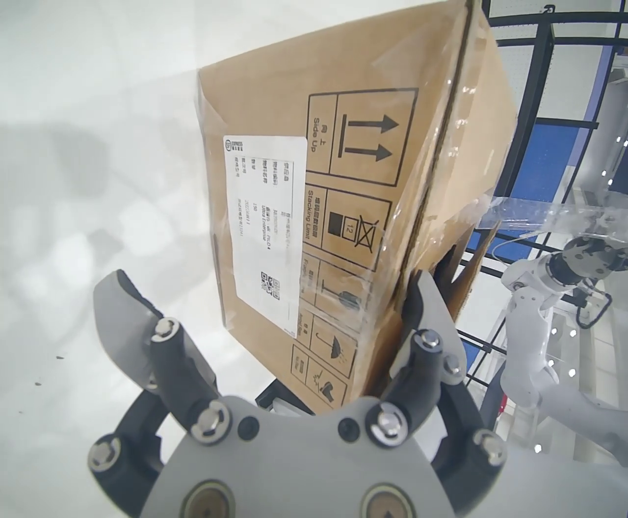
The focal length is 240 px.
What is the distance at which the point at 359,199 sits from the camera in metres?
0.10

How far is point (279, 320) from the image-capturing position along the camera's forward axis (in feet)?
0.56

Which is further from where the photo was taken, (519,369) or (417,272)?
(519,369)

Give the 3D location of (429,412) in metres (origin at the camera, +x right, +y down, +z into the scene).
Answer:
(0.037, 0.043, 0.065)

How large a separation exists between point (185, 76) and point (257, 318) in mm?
177

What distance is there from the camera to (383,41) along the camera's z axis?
0.07m

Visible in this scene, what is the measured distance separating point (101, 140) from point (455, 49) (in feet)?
0.56

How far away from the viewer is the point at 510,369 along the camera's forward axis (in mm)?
490

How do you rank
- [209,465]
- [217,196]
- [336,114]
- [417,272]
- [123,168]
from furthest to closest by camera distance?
[217,196]
[123,168]
[417,272]
[336,114]
[209,465]

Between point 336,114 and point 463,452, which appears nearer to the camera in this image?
point 463,452

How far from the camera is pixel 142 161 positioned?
142mm

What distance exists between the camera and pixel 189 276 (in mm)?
193

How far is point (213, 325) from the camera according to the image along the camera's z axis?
0.23 meters

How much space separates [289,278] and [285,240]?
2.5cm

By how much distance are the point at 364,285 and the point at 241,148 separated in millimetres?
105

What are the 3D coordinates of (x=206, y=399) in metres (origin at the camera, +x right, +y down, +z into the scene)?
(-0.027, 0.039, 0.067)

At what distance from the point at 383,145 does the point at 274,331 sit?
0.475 ft

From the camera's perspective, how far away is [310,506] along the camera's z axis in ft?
0.14

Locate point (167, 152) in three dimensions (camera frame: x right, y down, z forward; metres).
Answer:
(-0.087, -0.072, 0.150)

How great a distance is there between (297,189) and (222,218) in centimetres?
8.1

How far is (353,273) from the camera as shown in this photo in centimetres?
11.4

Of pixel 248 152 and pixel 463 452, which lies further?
pixel 248 152

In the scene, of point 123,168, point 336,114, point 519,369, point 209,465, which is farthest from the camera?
point 519,369
